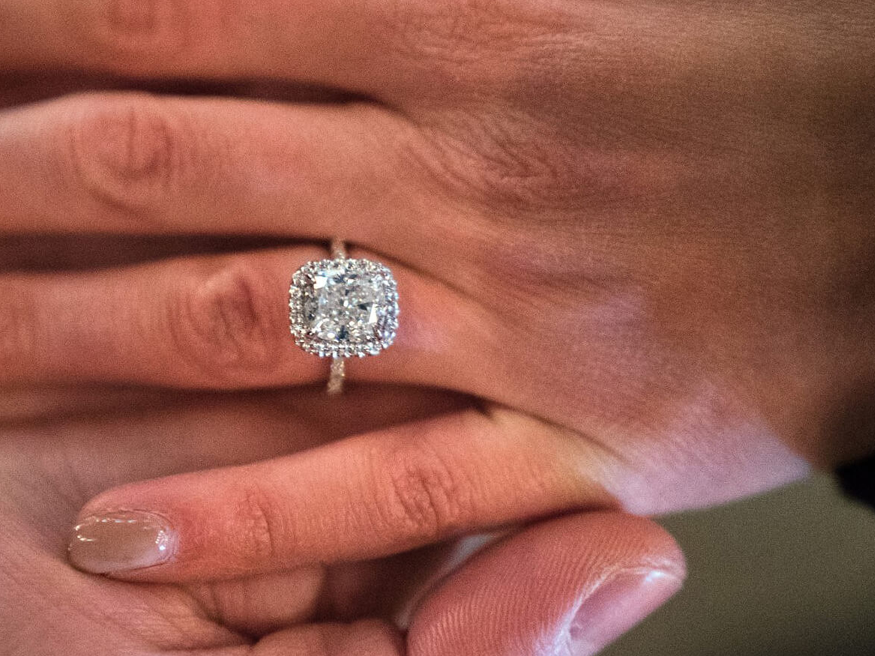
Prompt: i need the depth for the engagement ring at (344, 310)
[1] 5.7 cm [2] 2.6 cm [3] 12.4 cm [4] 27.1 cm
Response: 3

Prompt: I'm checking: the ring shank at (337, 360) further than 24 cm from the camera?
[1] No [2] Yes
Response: 1

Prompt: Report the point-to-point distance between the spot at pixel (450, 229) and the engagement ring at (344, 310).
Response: 1.6 cm.

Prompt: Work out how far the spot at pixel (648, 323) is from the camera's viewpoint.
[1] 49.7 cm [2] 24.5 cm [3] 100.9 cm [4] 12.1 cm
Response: 4

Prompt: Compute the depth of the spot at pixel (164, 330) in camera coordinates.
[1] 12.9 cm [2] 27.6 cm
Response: 1

